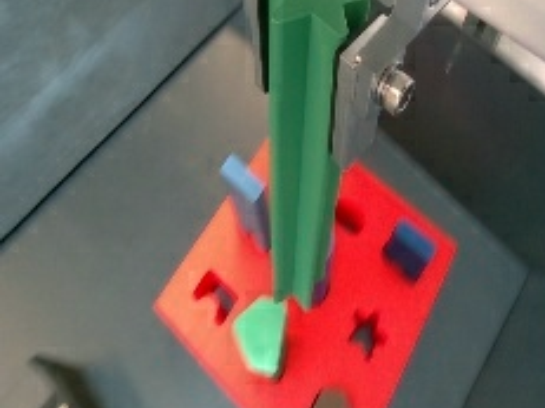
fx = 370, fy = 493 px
Report the depth value at the stubby green block at (258, 331). 272 millimetres.
Report the depth value at the red board. 360 millimetres.
Planning a pinch grasp on the stubby green block at (258, 331): how wide is it? 35 millimetres.
